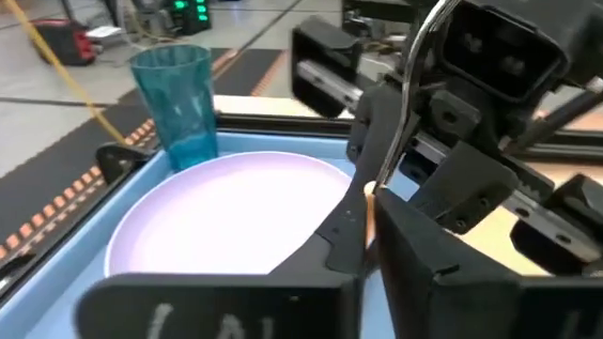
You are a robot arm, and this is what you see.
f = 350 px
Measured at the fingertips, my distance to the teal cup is 352 mm.
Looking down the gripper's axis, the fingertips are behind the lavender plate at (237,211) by 249 mm.
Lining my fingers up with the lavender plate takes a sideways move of 123 mm to the left.
